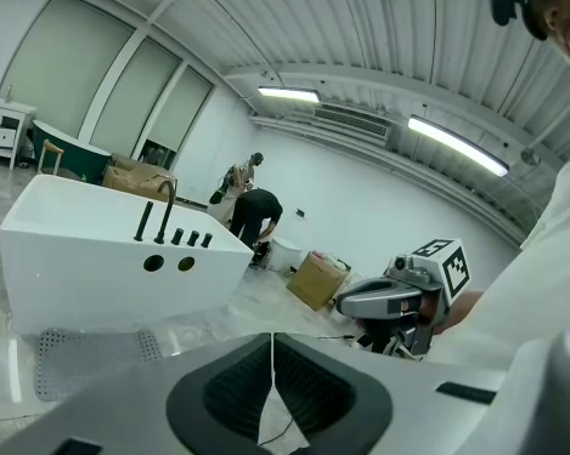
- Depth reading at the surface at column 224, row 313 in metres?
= 1.38
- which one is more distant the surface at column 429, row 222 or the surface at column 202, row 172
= surface at column 202, row 172
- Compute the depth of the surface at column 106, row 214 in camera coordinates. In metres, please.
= 0.70
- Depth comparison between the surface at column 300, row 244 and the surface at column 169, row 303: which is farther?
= surface at column 300, row 244
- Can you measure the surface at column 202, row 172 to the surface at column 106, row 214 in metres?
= 3.59
